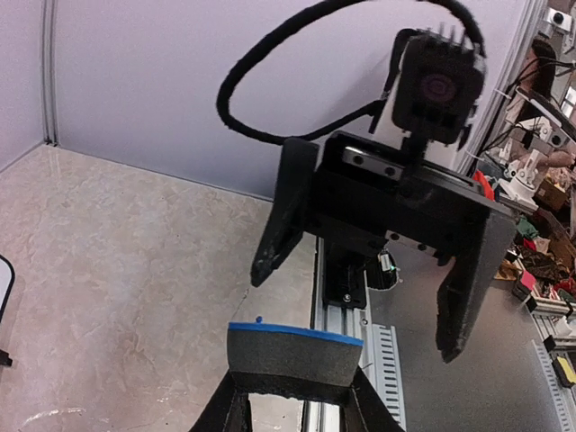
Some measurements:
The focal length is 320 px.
Tell me: point [350, 189] or point [148, 251], which is nearer the camera? Point [350, 189]
Tell me: point [87, 258] or point [186, 135], which is nearer the camera? Point [87, 258]
Tell me: point [362, 417] or point [33, 278], which is nearer the camera? Point [362, 417]
In this picture, how far from the camera is point [190, 202]? 585 millimetres
Roughly how far is point [362, 417] from point [350, 189] in the actual scene? 132 millimetres
